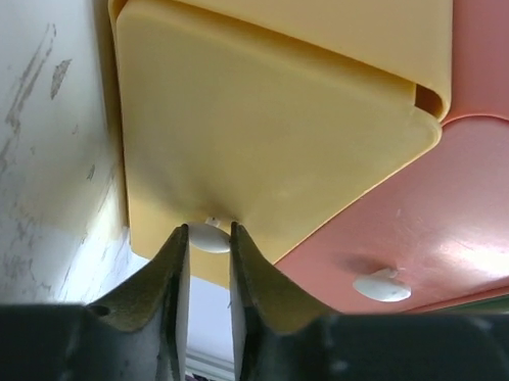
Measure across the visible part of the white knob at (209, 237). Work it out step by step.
True size ≈ 1.1 cm
Edge pixels: (209, 224), (209, 252)
Size in the image = 252 - 224 = 28 px
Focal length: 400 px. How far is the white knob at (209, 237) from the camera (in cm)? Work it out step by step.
Depth = focal length * true size / size in the image = 400 * 1.1 / 28 = 15.7 cm
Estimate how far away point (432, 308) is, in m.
0.172
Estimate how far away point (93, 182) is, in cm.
12.7
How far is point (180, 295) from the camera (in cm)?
8.8
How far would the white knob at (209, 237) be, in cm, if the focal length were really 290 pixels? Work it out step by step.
Depth = focal length * true size / size in the image = 290 * 1.1 / 28 = 11.4 cm
